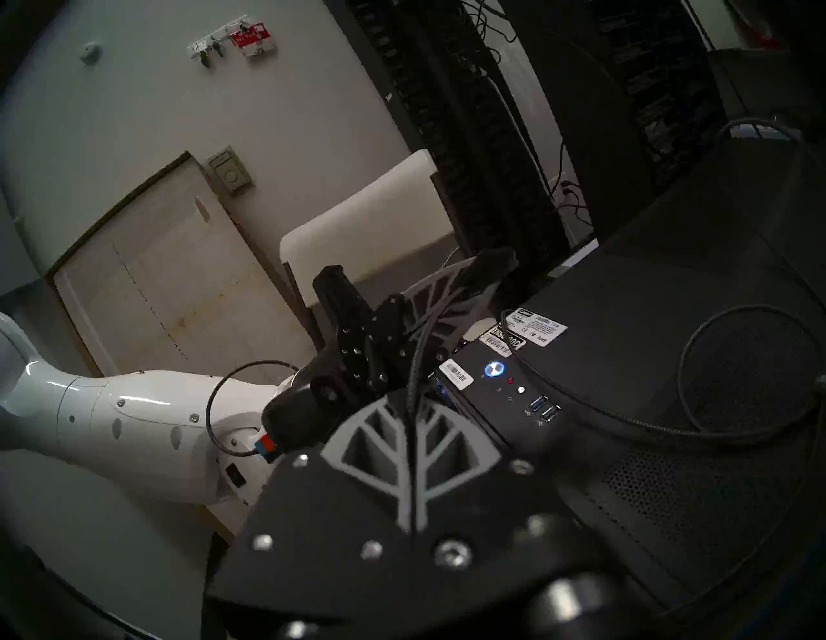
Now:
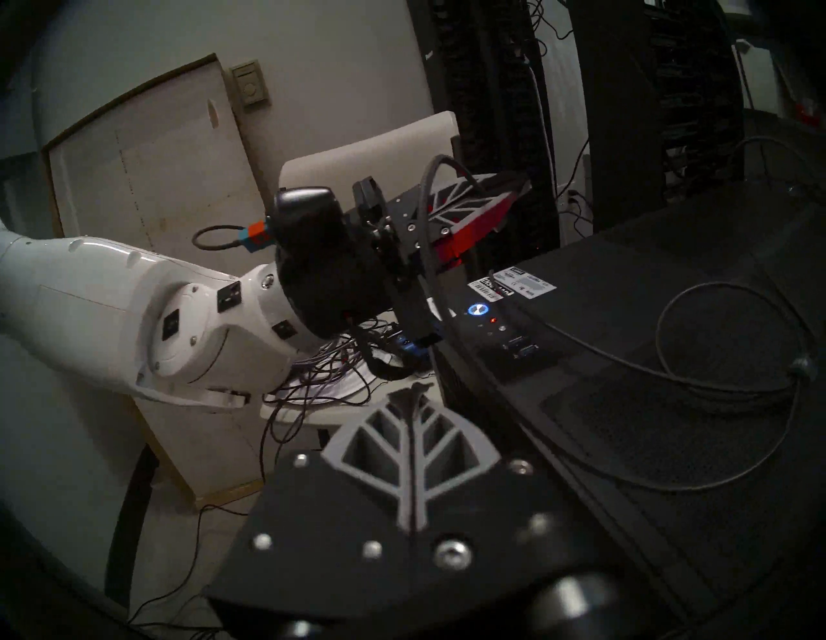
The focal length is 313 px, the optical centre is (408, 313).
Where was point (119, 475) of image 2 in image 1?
[193, 563]
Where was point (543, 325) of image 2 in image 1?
[562, 379]
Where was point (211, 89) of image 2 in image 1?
[194, 186]
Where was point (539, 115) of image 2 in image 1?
[511, 122]
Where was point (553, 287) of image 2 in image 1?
[563, 327]
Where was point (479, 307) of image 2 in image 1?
[495, 366]
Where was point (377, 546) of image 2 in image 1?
on the gripper
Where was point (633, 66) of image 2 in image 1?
[589, 62]
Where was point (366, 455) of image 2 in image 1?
on the gripper
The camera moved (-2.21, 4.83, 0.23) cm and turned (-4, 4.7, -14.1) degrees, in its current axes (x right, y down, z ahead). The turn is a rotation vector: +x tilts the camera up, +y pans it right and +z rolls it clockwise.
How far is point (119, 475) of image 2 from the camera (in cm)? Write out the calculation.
Match in image 1: (193, 563)
Lens distortion: too large to triangulate
Depth by eye ≈ 90.5 cm
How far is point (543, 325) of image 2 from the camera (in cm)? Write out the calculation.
Match in image 1: (562, 379)
Lens distortion: small
Corrected for the turn = (562, 379) rotated by (4, -4.7, 14.1) degrees = (513, 385)
Parallax in y = 385 - 325 = 60 px
Pixels from centre = 385 - 313 = 72 px
Depth = (focal length · move down - pixels from centre · move ahead) / parallax = (313 · 4.83 - 72 · 0.23) / 60 = (1511.79 - 16.56) / 60 = 1495.23 / 60 = 24.9 cm
